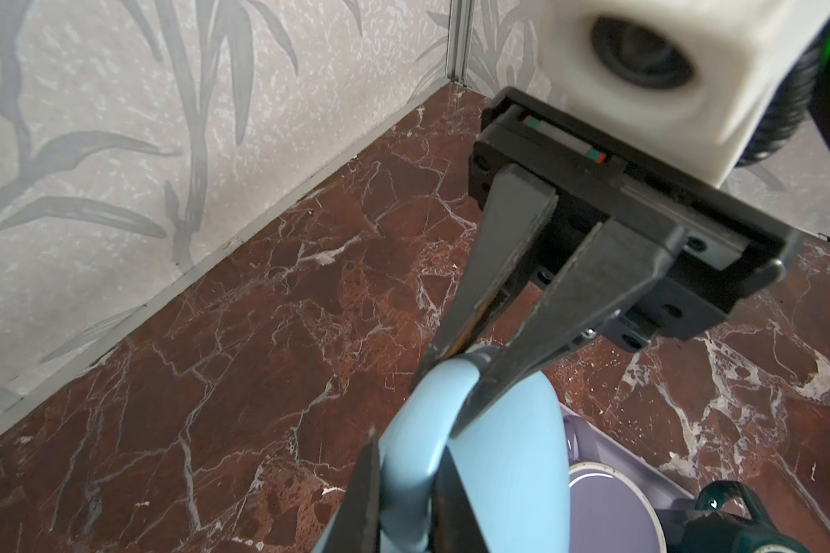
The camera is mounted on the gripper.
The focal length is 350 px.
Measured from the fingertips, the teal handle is 344mm away.
